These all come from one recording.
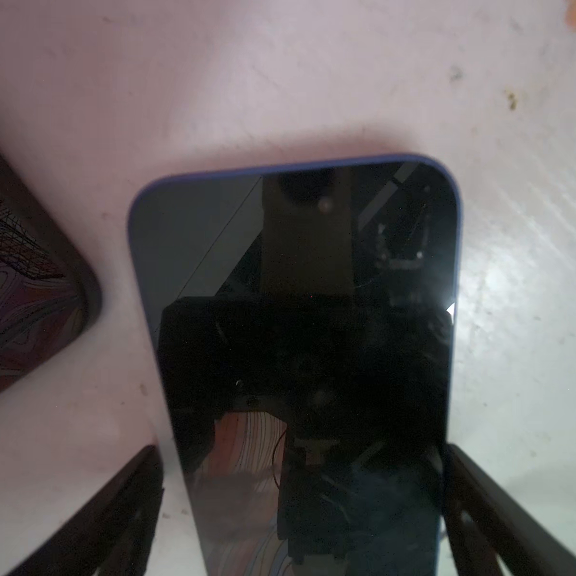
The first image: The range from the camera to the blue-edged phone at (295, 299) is 0.077 m.
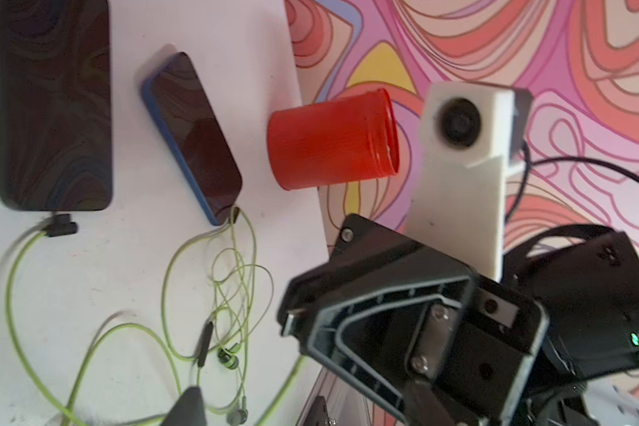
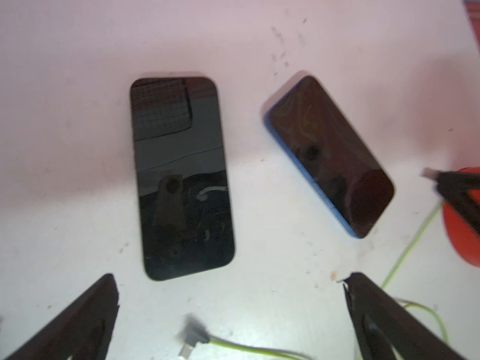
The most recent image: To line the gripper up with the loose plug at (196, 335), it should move 0.027 m to the left and 0.110 m down.
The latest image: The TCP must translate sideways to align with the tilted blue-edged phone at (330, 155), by 0.096 m to the right.
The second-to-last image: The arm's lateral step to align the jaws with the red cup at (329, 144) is 0.032 m to the right.
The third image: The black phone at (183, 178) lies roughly 0.109 m from the fingertips.
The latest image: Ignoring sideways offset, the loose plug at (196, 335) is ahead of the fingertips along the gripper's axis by 0.041 m.
